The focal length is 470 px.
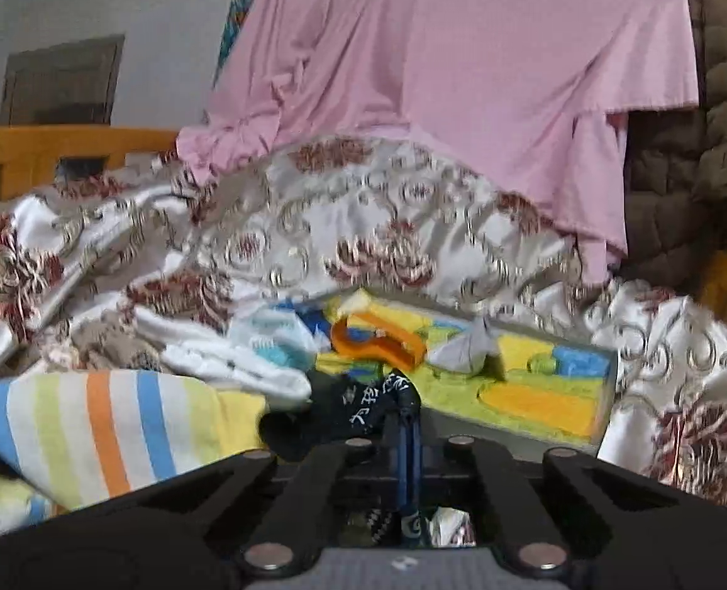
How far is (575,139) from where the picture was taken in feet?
2.53

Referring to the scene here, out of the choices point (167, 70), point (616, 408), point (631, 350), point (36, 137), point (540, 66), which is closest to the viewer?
point (616, 408)

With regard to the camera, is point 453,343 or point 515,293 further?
point 515,293

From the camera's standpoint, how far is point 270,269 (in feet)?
2.16

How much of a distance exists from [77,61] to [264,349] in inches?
73.82

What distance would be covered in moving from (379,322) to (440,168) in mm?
379

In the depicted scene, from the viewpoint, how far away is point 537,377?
0.47 meters

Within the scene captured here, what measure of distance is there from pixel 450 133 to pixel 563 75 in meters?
0.33

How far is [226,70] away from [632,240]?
115.9cm

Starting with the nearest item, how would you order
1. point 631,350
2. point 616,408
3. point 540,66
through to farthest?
point 616,408 → point 631,350 → point 540,66

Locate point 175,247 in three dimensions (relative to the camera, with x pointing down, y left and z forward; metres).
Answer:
(-0.071, 0.278, 0.650)

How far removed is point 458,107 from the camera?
1051 millimetres

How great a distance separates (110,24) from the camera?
1391 mm

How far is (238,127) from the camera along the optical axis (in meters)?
1.10

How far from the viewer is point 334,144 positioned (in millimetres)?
888

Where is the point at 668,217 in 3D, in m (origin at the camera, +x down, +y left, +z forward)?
(-0.133, -0.499, 0.645)

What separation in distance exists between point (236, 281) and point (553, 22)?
986 mm

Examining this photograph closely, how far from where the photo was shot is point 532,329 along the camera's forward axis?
0.53 meters

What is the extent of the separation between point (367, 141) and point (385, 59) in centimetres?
38.2

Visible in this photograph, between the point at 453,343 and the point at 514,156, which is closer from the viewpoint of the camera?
the point at 453,343

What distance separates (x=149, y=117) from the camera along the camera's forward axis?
4.653 ft

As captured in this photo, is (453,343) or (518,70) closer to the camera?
(453,343)

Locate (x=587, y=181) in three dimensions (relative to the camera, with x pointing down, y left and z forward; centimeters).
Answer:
(-20.4, -38.9, 73.8)
